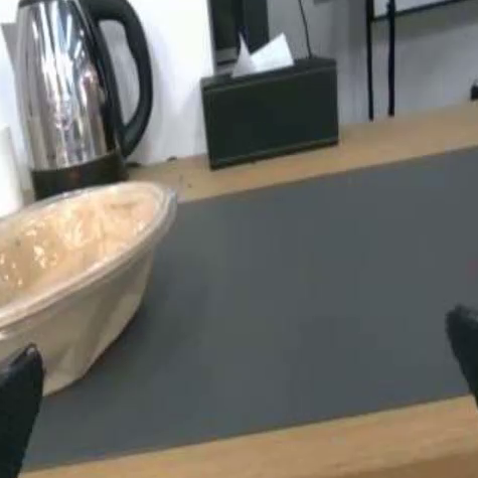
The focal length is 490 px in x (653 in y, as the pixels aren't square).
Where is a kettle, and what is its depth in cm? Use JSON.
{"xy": [78, 139], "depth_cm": 71.1}
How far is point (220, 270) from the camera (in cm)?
43.4
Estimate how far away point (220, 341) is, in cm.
33.5
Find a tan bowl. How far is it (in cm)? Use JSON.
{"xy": [92, 278], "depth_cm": 27.7}
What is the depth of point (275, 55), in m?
0.760
